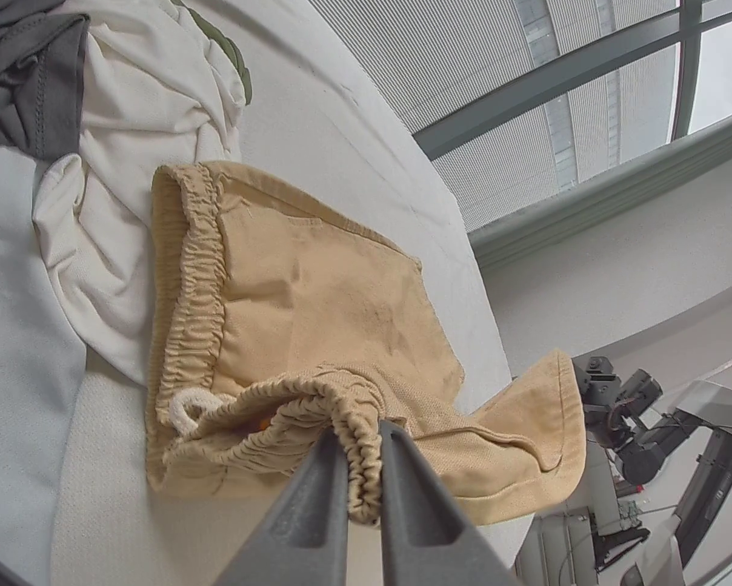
Of the surface at (595, 39) and the surface at (475, 237), the one in front from the camera's view is the surface at (595, 39).
The camera sees the surface at (471, 385) at a depth of two feet.
Measured from the camera, the surface at (640, 353) is six feet away.
The range from the camera to the surface at (543, 329) is six feet.
Measured point to point, the surface at (471, 385) and the surface at (543, 329) are five feet apart.
From the look of it, the surface at (633, 298) is five feet from the camera.
